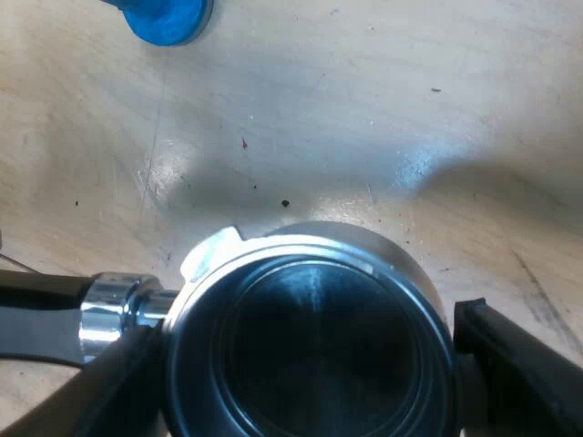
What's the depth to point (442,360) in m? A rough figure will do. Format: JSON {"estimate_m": 0.10}
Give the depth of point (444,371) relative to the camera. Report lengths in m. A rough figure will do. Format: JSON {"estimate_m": 0.10}
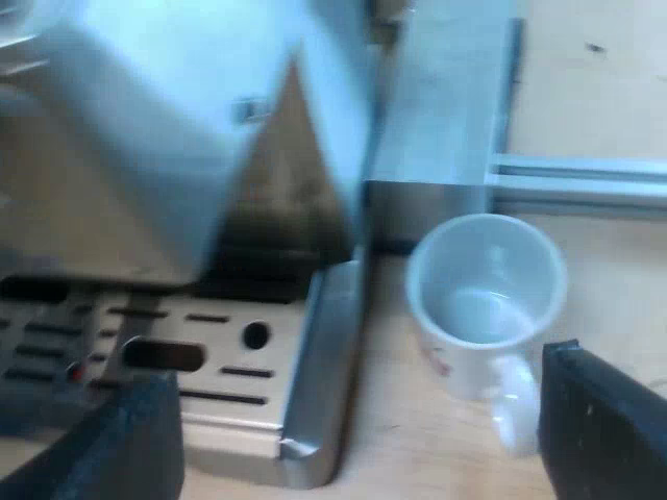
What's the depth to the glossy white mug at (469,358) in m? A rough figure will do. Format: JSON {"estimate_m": 0.33}
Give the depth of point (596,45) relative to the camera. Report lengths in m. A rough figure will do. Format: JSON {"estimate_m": 0.53}
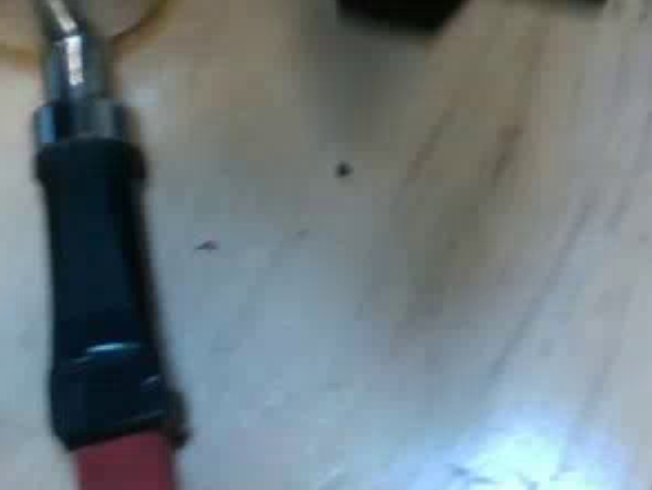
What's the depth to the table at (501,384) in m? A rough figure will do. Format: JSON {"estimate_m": 0.32}
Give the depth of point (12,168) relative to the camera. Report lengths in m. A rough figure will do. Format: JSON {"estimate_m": 0.35}
